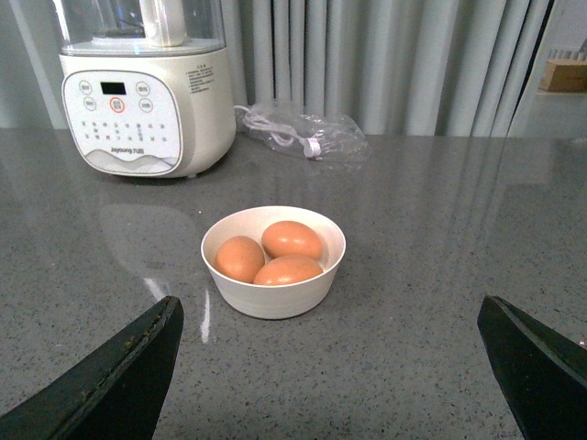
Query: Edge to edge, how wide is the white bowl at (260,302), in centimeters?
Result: 10.9 centimeters
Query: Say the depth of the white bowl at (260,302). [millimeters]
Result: 267 millimeters
